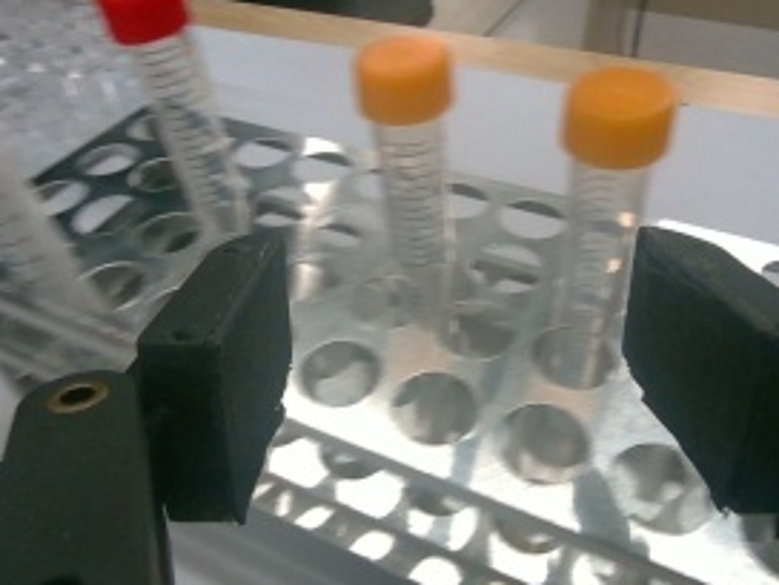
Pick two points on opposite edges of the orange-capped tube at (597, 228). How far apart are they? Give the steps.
Physical span ≈ 6.6 cm
Endpoints: (569, 386), (627, 70)
Apparent span = √((627 − 569)² + (386 − 70)²) = 321 px
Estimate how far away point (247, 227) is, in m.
0.18
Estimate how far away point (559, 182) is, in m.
0.32
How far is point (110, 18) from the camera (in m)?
0.15
